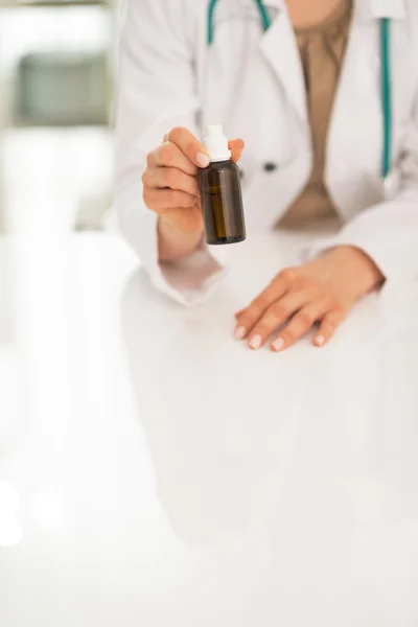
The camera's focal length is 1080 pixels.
Which is closest to the camera between the spot at pixel (251, 10) and the spray nozzle?
spray nozzle
Which is closest to the camera between the spot at pixel (106, 453) and the spot at pixel (318, 331)?
spot at pixel (106, 453)
Quick one: depth of the spot at pixel (309, 362) (inches)?
37.0
Judging from the image, how far is the spray nozzle at pixel (216, 143) from the spot at pixel (106, 453) (inches)?
10.5
